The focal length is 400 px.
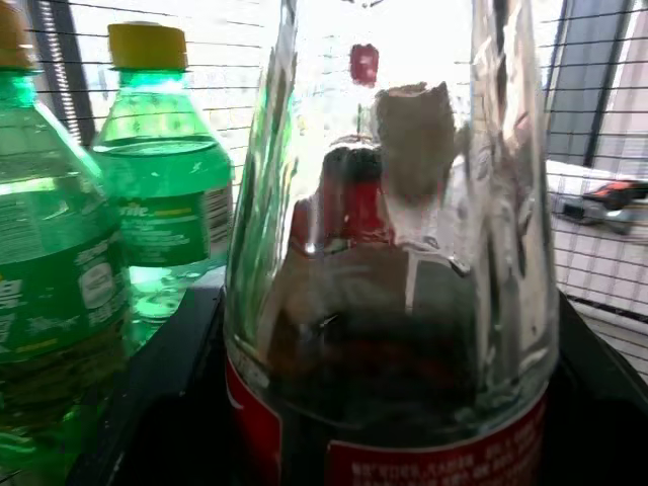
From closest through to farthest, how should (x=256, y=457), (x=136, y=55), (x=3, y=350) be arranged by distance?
(x=256, y=457) < (x=3, y=350) < (x=136, y=55)

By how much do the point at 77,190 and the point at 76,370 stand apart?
0.058 meters

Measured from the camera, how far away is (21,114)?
115 mm

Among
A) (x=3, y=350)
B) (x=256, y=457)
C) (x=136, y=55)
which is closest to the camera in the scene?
(x=256, y=457)

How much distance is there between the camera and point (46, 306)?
0.112 meters

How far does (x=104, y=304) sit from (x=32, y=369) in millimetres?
26

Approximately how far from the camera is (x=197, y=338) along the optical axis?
0.065m

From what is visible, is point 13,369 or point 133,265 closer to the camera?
point 13,369

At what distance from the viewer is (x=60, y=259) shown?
4.44 inches

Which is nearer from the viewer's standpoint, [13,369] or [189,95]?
[13,369]

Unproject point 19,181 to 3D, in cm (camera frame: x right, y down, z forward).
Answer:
(-8.5, -1.7, 11.1)

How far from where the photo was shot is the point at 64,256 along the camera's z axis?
0.114 metres

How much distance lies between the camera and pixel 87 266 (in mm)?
120

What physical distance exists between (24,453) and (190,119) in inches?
5.25

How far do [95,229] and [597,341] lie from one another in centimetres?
13.2

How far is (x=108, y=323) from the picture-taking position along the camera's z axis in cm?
13.2

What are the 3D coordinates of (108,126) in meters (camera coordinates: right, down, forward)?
(-0.084, -0.046, 0.154)

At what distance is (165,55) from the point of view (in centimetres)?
15.2

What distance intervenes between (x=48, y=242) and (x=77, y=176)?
0.024 meters

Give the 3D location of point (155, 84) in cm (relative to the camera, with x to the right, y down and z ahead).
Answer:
(-6.6, -6.3, 15.6)

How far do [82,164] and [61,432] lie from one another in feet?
0.297

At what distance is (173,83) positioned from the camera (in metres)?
0.160

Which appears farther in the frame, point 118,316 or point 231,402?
point 118,316
